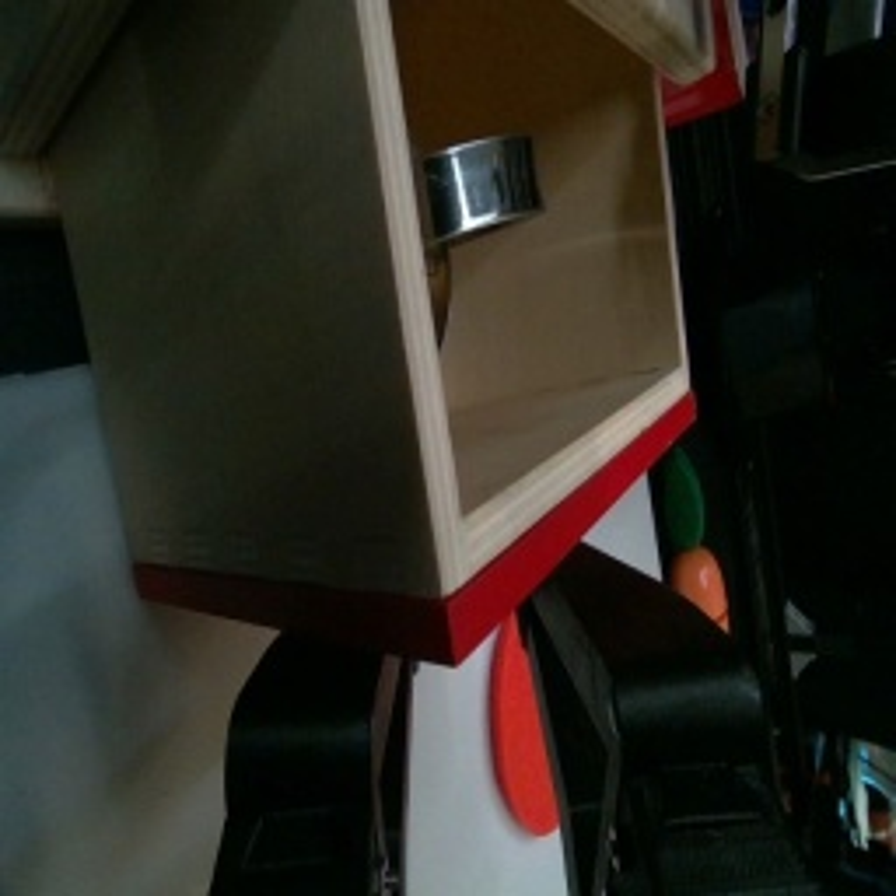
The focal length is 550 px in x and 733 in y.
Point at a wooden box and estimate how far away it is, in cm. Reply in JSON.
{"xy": [295, 439], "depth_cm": 7.1}
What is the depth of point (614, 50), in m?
0.122
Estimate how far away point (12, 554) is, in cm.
9.2
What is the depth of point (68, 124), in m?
0.091
